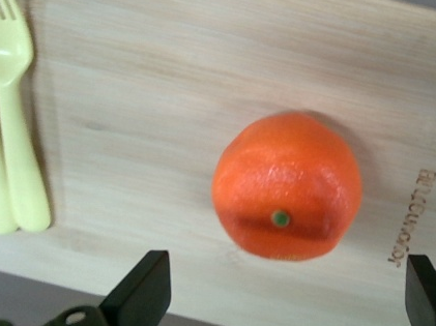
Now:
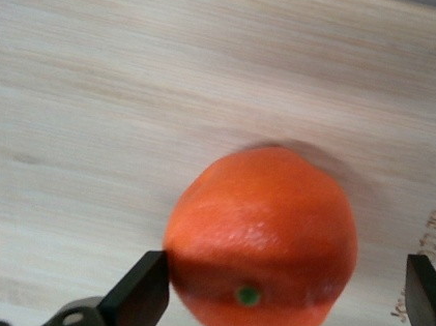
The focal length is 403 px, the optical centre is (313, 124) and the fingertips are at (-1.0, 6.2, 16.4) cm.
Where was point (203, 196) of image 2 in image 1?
[246, 145]
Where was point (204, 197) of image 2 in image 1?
[247, 145]
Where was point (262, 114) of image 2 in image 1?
[285, 89]
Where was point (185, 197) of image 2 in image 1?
[229, 150]
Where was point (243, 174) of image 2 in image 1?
[277, 128]
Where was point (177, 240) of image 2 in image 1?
[226, 179]
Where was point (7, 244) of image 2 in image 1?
[74, 199]
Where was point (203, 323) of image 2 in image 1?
[242, 247]
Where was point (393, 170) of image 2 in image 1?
[388, 135]
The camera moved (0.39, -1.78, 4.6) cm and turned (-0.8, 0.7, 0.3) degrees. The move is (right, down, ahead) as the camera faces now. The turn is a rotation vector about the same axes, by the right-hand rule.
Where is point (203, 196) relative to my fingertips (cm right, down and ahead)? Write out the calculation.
Match in image 1: (246, 145)
Lens distortion: small
Without the rotation = (246, 145) rotated by (0.8, -0.7, -0.3) degrees = (241, 140)
Disparity in y = 140 - 196 = -56 px
Pixels from centre = 140 - 124 = 16 px
Depth = (focal length * move down - pixels from centre * move ahead) / disparity = (403 * (-1.78) - 16 * 4.6) / (-56) = (-717.34 - 73.6) / (-56) = -790.94 / (-56) = 14.1 cm
Right of the camera = (x - centre x) * depth / focal length = (203 - 313) * 14.1 / 403 = -3.8 cm
Down from the camera = (y - centre y) * depth / focal length = (196 - 124) * 14.1 / 403 = 2.5 cm
Offset = (right, down, depth) - fingertips = (-3.8, 2.5, 14.1) - (-1.0, 6.2, 16.4) = (-2.8, -3.7, -2.3) cm
Would closing now pinch that exact spot? no
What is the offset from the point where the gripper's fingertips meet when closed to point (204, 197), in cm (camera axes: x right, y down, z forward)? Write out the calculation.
Match in image 1: (247, 145)
Lens distortion: small
Without the rotation = (247, 145) rotated by (0.8, -0.7, -0.3) degrees = (242, 140)
Disparity in y = 140 - 197 = -57 px
Pixels from centre = 140 - 124 = 16 px
Depth = (focal length * move down - pixels from centre * move ahead) / disparity = (403 * (-1.78) - 16 * 4.6) / (-57) = (-717.34 - 73.6) / (-57) = -790.94 / (-57) = 13.9 cm
Right of the camera = (x - centre x) * depth / focal length = (204 - 313) * 13.9 / 403 = -3.8 cm
Down from the camera = (y - centre y) * depth / focal length = (197 - 124) * 13.9 / 403 = 2.5 cm
Offset = (right, down, depth) - fingertips = (-3.8, 2.5, 13.9) - (-1.0, 6.2, 16.4) = (-2.8, -3.7, -2.5) cm
Would closing now pinch that exact spot? no
